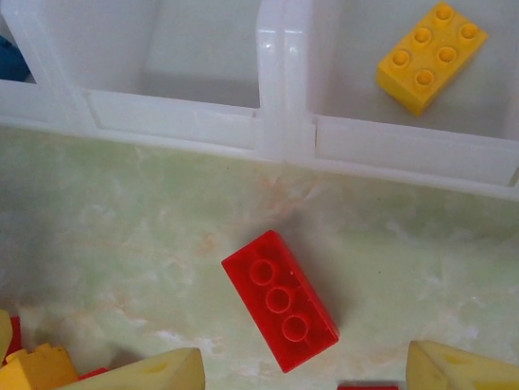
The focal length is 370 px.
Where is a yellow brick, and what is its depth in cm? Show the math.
Pixel: (432, 56)
Edge pixels: (406, 35), (452, 77)
Apparent span = sqrt((452 - 406)**2 + (77 - 35)**2) = 62 px
True span ~ 3.2 cm
Distance from the camera = focal length * true span / apparent span = 370 * 3.2 / 62 = 19.1 cm
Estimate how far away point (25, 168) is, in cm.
24.5
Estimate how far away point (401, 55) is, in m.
0.19
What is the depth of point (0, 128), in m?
0.25
